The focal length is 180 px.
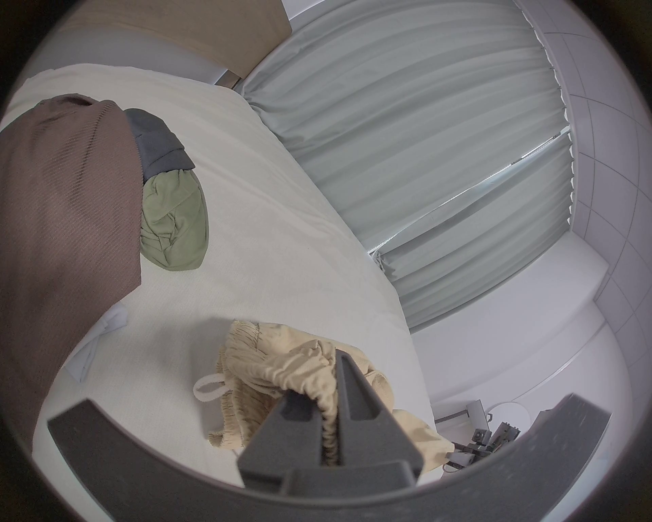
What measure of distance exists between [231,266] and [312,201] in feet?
2.008

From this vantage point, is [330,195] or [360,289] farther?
[330,195]

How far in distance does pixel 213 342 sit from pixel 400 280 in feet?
5.407

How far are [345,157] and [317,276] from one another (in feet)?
2.818

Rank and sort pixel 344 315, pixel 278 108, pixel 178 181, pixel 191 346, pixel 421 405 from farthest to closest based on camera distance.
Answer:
pixel 278 108, pixel 421 405, pixel 344 315, pixel 178 181, pixel 191 346

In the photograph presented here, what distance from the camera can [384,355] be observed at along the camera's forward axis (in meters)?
0.554

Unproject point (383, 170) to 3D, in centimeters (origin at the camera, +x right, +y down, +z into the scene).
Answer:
(35.7, -57.3, 99.8)

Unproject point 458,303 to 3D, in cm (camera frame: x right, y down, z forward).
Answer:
(151.6, 47.9, 168.8)

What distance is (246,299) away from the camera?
0.239 m

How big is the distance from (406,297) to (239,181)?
1.761m

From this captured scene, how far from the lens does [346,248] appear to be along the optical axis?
85.8 cm

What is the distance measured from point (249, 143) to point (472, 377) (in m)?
2.615

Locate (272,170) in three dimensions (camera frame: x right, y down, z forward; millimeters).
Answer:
(-188, -321, 562)

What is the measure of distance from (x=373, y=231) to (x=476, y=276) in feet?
4.135

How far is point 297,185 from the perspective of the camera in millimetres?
724

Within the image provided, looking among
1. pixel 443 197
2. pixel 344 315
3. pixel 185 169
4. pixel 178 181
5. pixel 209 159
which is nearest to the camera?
pixel 178 181

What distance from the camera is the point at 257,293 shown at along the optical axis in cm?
26.2

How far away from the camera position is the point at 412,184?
103.4cm

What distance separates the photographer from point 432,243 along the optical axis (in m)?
1.258

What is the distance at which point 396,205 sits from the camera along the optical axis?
1.136 meters

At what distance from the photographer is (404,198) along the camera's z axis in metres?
1.102

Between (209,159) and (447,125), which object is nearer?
(209,159)
